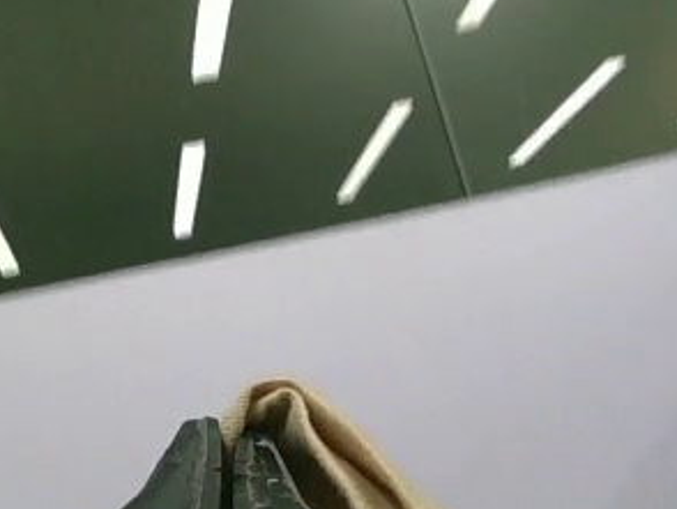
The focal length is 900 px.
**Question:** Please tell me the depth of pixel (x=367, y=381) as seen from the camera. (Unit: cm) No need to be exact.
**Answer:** 90 centimetres

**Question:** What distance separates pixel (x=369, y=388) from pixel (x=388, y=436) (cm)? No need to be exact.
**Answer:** 5 centimetres

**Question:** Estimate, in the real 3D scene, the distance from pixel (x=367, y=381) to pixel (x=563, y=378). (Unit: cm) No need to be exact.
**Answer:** 21 centimetres

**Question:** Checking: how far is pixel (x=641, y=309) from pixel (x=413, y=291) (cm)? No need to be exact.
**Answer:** 25 centimetres

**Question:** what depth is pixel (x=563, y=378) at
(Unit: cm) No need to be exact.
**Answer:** 94 centimetres

